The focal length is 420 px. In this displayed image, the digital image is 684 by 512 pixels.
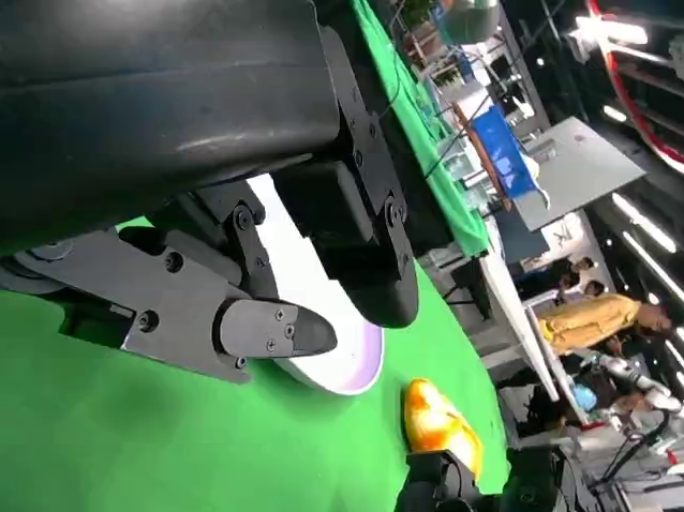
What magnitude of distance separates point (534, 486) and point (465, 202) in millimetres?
895

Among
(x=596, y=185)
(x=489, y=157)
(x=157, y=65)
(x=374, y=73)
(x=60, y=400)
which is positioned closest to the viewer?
(x=157, y=65)

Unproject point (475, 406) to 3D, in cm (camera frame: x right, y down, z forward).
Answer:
(19.7, 22.4, 61.8)

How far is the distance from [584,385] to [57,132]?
3.104 metres

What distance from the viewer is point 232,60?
7.1 cm

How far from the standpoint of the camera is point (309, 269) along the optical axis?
1.185 ft

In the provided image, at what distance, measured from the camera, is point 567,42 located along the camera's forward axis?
18.440 ft

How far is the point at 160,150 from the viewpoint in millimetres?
61

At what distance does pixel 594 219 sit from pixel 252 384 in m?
6.464

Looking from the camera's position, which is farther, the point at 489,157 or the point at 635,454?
the point at 635,454

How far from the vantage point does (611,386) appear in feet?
7.765

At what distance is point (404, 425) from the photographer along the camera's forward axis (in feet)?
1.271

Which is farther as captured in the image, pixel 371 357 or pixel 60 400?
pixel 371 357

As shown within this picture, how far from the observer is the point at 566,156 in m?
1.484

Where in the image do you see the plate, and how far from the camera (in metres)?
[347,369], 0.329 metres

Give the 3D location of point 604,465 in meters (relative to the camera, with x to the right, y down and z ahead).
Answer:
(1.415, 1.137, 2.229)

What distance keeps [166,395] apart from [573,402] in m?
2.734

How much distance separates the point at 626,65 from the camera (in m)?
5.214
